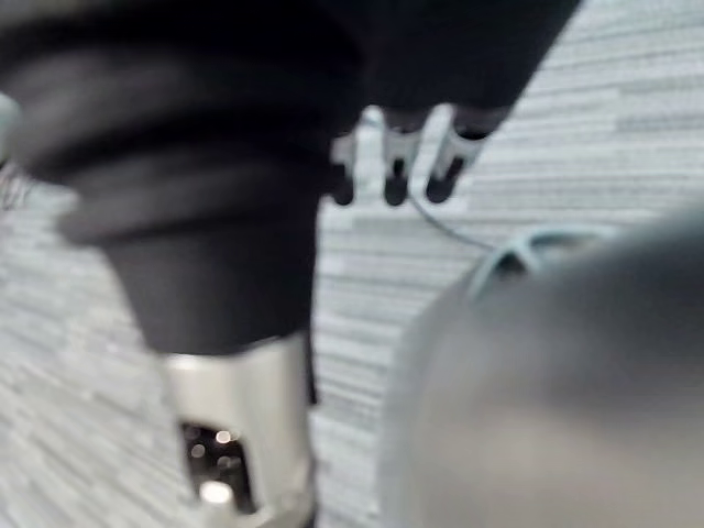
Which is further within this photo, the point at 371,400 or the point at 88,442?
the point at 88,442

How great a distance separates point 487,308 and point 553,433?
0.181 ft

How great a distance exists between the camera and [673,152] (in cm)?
41.5

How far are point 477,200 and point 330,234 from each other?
32.4 centimetres

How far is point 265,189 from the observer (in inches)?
2.42

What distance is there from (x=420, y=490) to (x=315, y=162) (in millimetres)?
140

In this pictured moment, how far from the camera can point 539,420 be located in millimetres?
100

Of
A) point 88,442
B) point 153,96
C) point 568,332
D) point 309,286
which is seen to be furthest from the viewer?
point 88,442

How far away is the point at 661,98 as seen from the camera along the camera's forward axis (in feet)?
1.411

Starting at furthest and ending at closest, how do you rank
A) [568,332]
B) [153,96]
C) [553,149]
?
[553,149]
[568,332]
[153,96]

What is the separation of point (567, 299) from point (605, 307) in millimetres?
11

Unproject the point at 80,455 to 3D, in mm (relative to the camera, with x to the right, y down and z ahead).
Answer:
(-845, 577, 1060)

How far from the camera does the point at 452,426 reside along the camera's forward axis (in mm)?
129

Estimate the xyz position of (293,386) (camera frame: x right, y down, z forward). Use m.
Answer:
(-0.013, 0.029, 0.087)

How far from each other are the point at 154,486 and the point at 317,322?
0.637 metres

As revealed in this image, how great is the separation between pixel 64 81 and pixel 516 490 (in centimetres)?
15.0

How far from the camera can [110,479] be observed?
0.958 metres

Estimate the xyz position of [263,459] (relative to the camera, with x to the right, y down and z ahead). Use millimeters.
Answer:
(-21, 49, 89)

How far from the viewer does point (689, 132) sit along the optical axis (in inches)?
16.07

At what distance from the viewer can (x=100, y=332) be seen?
1182mm

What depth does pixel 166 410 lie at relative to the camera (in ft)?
2.972

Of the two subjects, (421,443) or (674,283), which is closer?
(674,283)

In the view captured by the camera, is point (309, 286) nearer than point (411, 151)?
Yes
